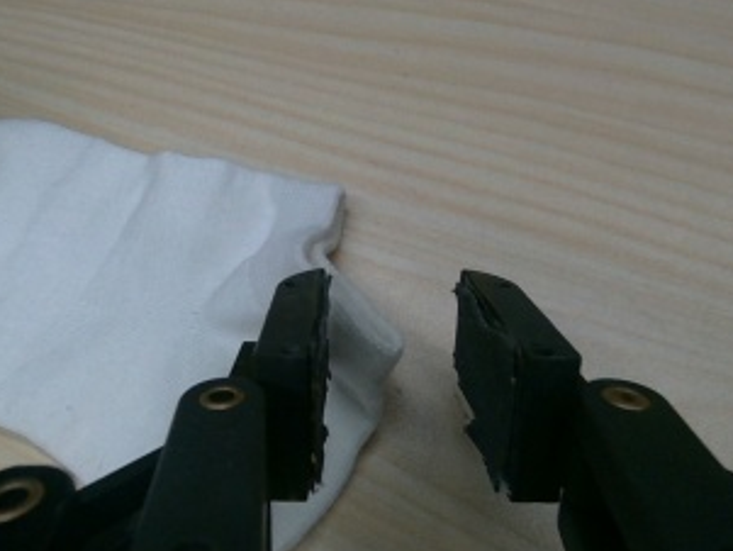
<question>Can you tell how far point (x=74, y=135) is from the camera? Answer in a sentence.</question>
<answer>That's 15.6 centimeters.</answer>
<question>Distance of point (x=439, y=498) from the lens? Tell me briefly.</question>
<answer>Maybe 10.7 centimeters.</answer>
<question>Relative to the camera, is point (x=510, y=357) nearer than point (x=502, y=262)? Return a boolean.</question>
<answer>true</answer>
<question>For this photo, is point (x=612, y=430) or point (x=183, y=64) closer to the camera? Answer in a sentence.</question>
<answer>Point (x=612, y=430) is nearer.</answer>
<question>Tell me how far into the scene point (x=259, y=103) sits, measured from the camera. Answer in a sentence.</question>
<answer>It's about 16.2 centimeters away.</answer>
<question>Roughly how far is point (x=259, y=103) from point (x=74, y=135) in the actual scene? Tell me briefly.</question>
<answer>roughly 5.7 centimeters</answer>
